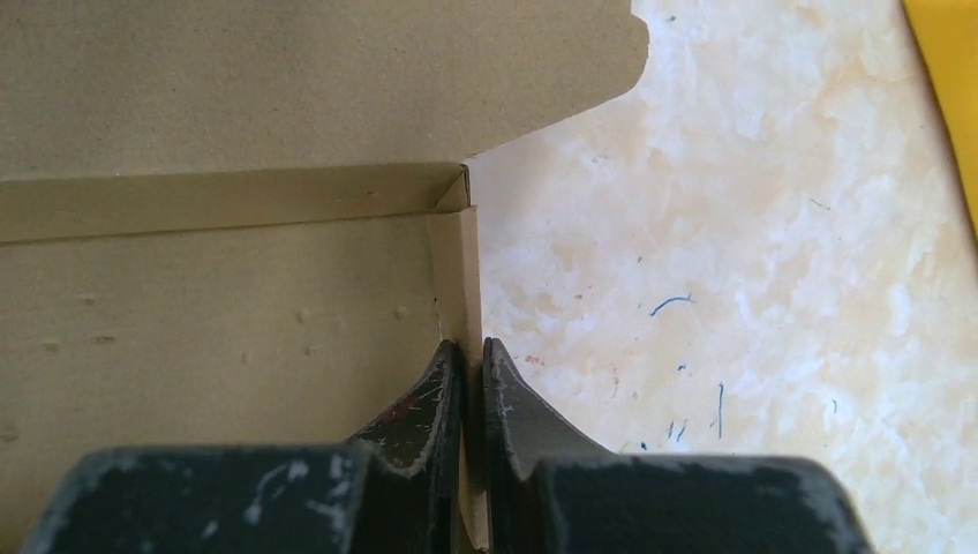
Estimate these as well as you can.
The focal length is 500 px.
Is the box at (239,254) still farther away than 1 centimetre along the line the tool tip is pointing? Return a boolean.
True
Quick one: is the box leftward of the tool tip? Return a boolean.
True
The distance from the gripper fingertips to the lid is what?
Approximately 10 centimetres.
